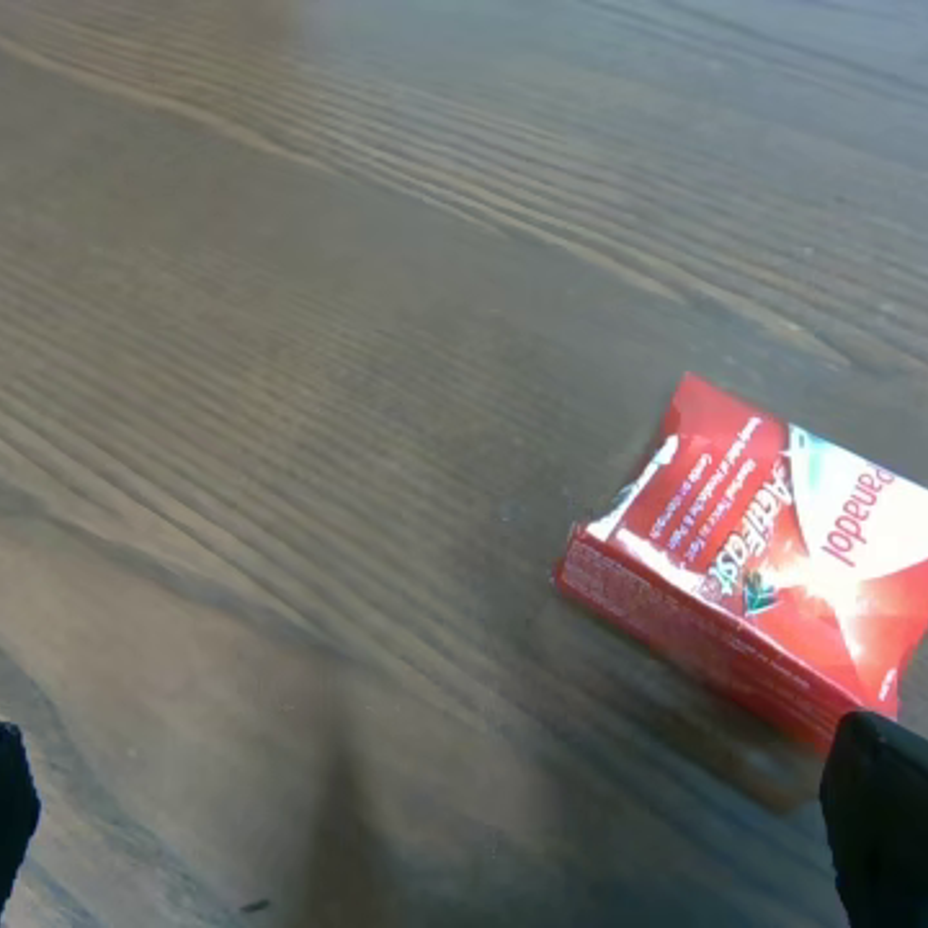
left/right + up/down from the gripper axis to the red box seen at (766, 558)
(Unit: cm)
8.8 cm right and 3.7 cm down

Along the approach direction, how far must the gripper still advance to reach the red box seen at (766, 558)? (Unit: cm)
about 10.1 cm

